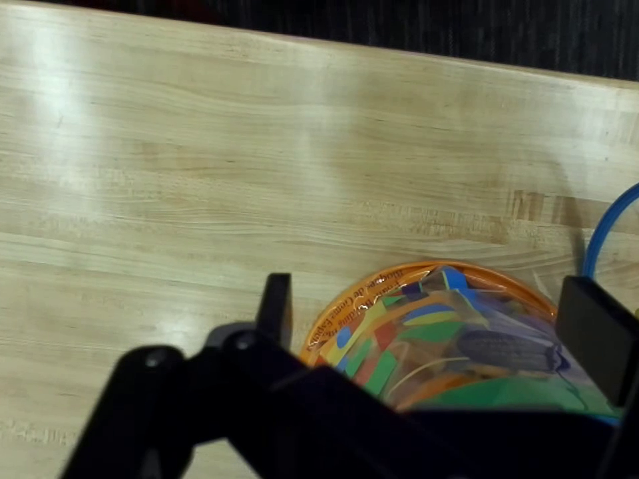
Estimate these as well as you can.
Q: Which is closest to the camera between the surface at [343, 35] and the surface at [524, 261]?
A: surface at [524, 261]
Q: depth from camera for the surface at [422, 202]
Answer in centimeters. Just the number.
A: 43.7
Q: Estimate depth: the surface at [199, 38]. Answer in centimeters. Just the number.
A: 41.3
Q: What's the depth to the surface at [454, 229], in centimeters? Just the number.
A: 44.2
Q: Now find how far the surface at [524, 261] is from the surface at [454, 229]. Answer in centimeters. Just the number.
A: 7.3
